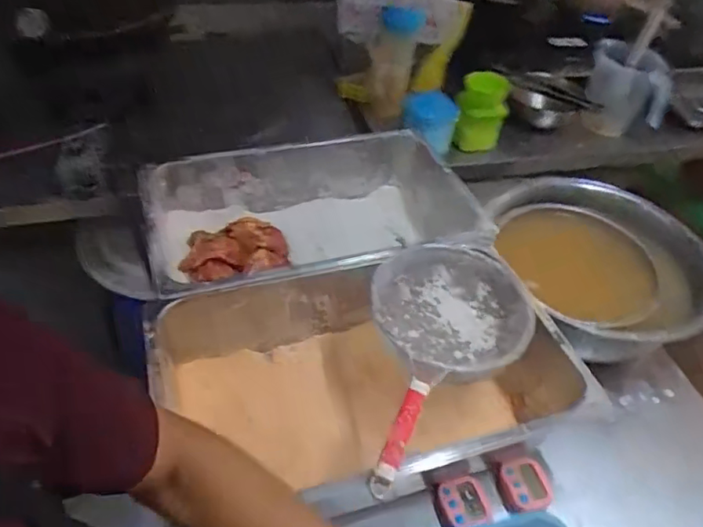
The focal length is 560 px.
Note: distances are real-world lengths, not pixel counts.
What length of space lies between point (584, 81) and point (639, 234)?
1.740 feet

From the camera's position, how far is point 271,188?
1092 millimetres

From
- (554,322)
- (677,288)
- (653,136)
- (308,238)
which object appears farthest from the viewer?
(653,136)

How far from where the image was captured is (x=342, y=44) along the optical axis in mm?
1321

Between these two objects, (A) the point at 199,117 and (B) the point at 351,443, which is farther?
(A) the point at 199,117

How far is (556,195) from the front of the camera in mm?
1005

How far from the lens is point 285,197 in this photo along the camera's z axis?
110.9 centimetres

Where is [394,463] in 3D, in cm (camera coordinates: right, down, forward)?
(4.6, 21.5, 59.8)

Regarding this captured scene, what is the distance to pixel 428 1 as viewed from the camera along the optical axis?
120.7 cm

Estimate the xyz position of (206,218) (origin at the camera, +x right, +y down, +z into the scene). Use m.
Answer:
(-0.271, -0.085, 1.038)

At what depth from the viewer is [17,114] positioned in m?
1.25

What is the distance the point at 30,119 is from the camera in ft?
4.14

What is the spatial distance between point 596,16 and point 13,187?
151.3 centimetres

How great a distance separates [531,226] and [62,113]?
105.4 centimetres

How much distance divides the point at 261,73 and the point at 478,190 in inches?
24.89

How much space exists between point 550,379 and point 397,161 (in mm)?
501

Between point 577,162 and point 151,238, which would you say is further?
point 577,162

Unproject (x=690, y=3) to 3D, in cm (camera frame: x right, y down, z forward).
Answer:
(92.3, -70.8, 152.1)

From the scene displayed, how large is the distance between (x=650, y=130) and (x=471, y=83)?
48.6cm

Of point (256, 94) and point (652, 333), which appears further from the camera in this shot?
point (256, 94)

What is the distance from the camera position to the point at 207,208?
1039 millimetres

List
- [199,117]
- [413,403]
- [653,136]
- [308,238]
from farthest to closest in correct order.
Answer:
[199,117] > [653,136] > [308,238] > [413,403]

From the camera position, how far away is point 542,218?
39.77 inches
